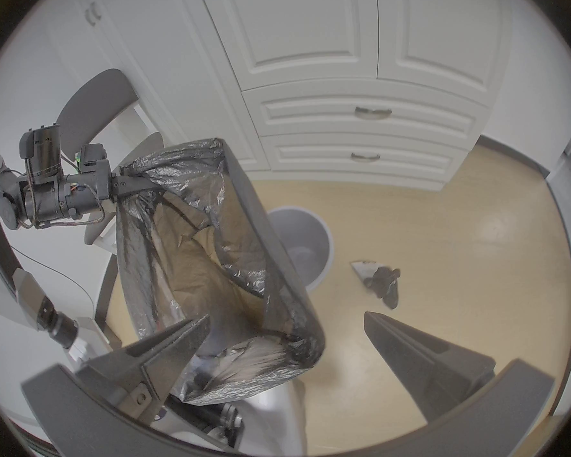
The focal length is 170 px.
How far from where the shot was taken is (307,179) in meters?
0.770

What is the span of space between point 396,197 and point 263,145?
0.601 meters

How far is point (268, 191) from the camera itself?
2.615ft

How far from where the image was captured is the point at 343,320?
18.92 inches

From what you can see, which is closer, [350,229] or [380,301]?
[380,301]

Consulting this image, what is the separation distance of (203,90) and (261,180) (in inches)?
19.20

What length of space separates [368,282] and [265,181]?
25.45 inches

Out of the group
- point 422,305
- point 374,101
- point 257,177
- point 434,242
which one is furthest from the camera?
point 257,177

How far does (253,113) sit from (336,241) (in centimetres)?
54.6

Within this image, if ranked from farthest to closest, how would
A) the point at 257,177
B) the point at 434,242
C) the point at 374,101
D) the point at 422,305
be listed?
the point at 257,177 → the point at 434,242 → the point at 422,305 → the point at 374,101

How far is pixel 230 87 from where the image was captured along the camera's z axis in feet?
1.373

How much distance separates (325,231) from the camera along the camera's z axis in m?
0.383

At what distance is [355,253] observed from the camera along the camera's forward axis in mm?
573

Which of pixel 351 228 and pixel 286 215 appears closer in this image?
pixel 286 215

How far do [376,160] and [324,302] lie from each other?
551 mm

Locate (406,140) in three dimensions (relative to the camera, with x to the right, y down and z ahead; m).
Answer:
(0.410, -0.299, 0.450)

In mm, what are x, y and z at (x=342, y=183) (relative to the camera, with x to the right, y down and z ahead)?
(261, -205, 727)

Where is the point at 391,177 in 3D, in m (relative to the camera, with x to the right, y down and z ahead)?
(0.451, -0.218, 0.625)

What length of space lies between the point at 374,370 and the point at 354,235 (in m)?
0.472

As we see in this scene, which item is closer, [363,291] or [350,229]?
[363,291]

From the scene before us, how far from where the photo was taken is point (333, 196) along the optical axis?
0.707 meters

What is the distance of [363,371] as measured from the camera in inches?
15.33

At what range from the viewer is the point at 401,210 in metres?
0.607
